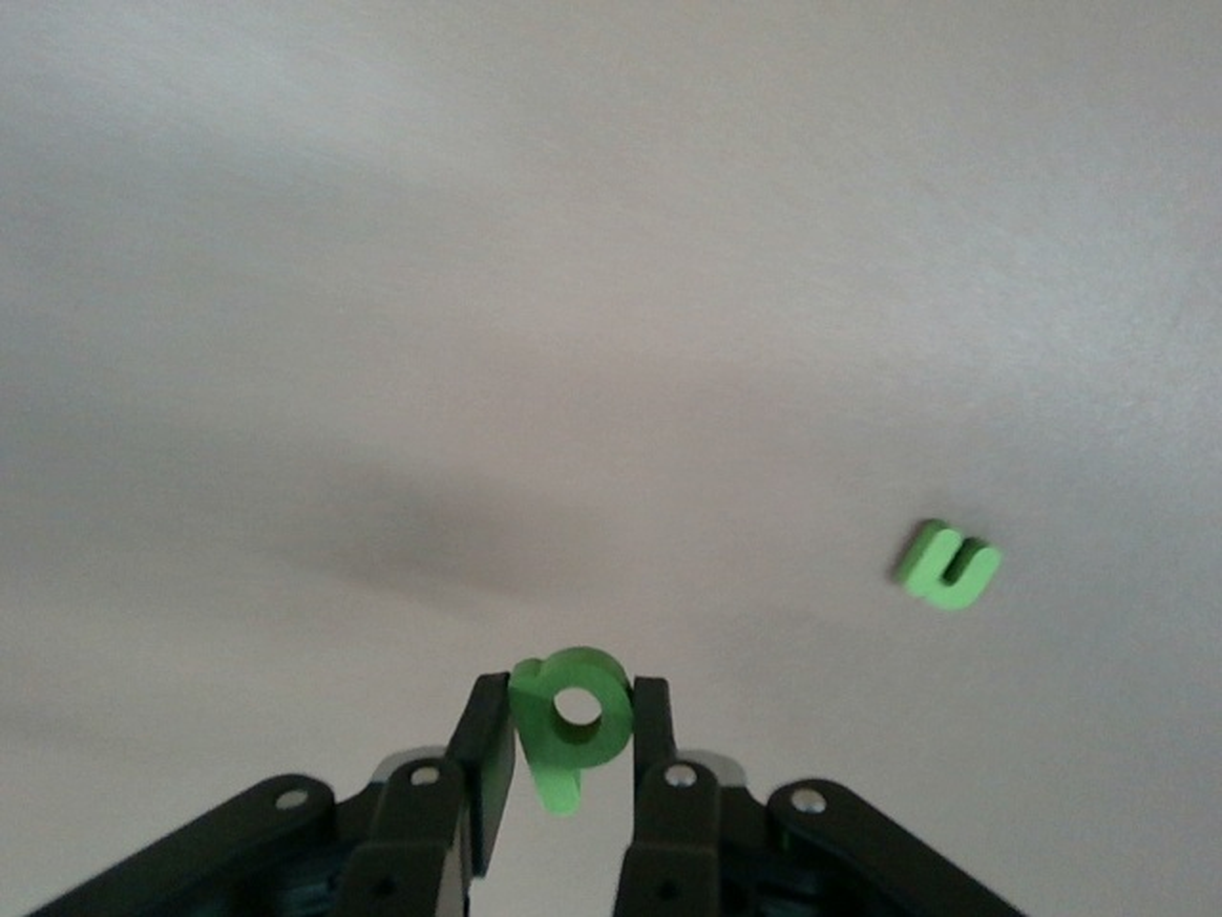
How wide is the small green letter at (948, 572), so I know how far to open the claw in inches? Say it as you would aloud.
One inch.
